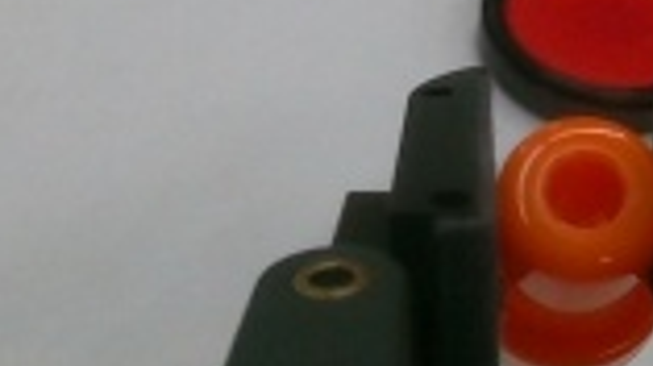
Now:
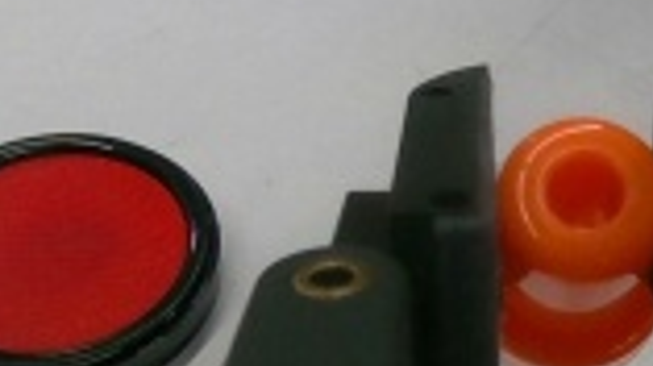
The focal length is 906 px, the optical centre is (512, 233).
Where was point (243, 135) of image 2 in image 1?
out of view
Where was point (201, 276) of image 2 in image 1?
out of view
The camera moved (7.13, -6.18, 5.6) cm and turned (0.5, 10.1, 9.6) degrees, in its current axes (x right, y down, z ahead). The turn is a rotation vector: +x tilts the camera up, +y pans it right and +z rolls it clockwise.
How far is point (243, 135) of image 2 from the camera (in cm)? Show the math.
Same point in image 1: out of view, so can't triangulate
Depth by eye ~ 24.6 cm
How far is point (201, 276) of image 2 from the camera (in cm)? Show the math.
Same point in image 1: out of view, so can't triangulate
Depth by eye ~ 20.1 cm
